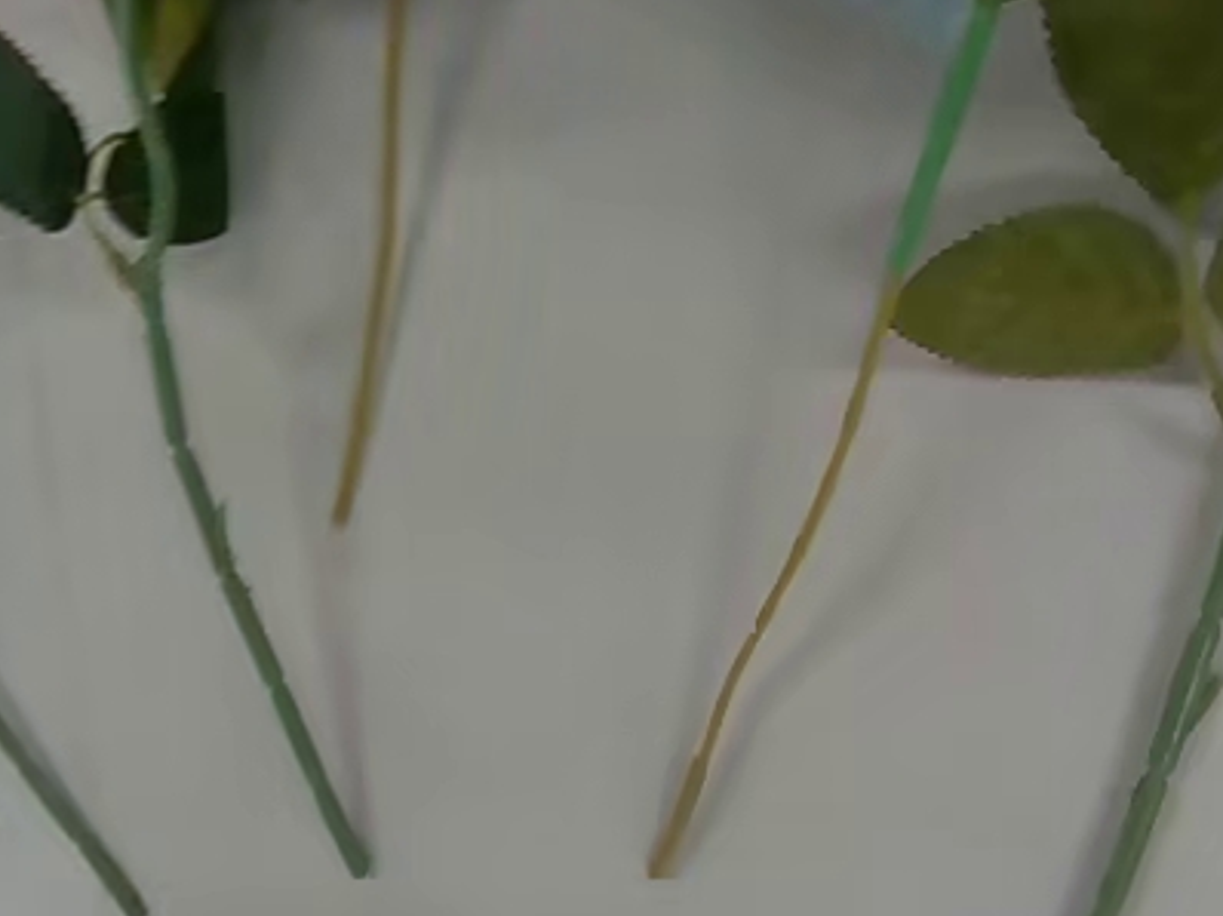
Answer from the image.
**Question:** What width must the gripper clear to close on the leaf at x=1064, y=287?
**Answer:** Roughly 0.031 m

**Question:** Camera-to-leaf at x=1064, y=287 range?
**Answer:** Roughly 0.230 m

